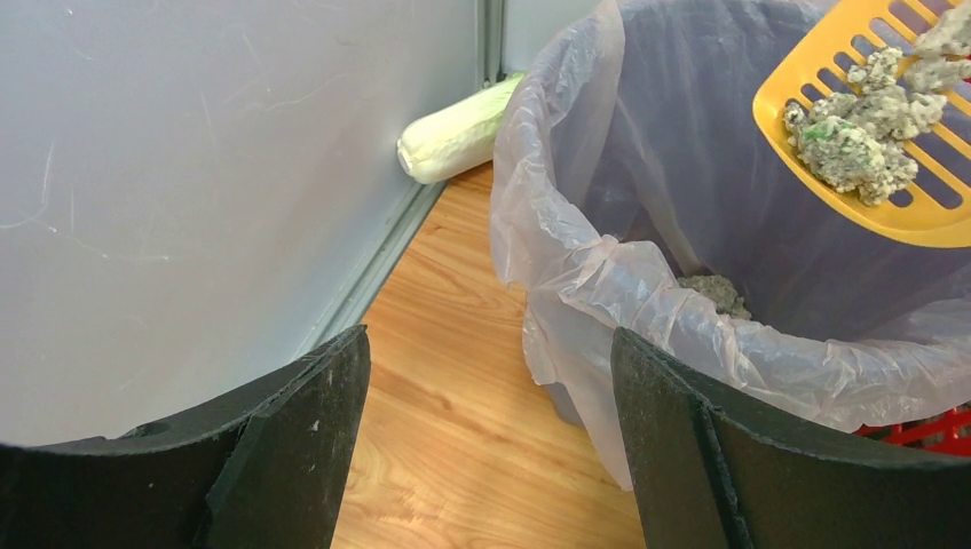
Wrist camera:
Report the distance the yellow slotted plastic scoop at <918, 223> lies ahead of the fingertips along the gripper's heading. Measure in centimetres. Tell me briefly. Something like 6.1 centimeters.
Left or right of the gripper: the yellow slotted plastic scoop at <918, 223>? Answer in a sentence. I'm going with right.
